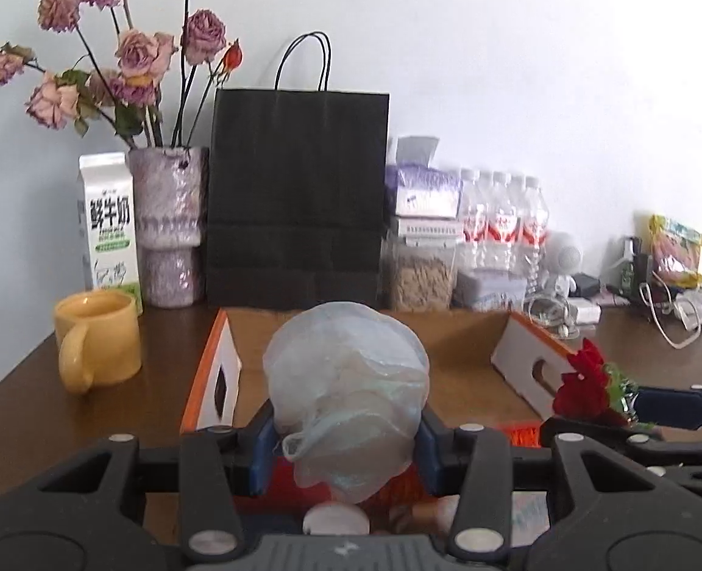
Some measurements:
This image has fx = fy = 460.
<question>Can you see an open red cardboard box?</question>
<answer>yes</answer>
<question>Between the pale crumpled plastic bag seen at (348,397) and the point at (38,240), which is nearer the lens?</question>
<answer>the pale crumpled plastic bag seen at (348,397)</answer>
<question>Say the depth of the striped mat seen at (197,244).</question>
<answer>This image doesn't seem to have a striped mat in it.</answer>
<question>At which pixel can you see a white cap, and how far away, in cm?</question>
<answer>(336,519), 26 cm</answer>
<question>Find the yellow mug. Give the pixel, then the depth in cm.</question>
<answer>(98,339), 40 cm</answer>
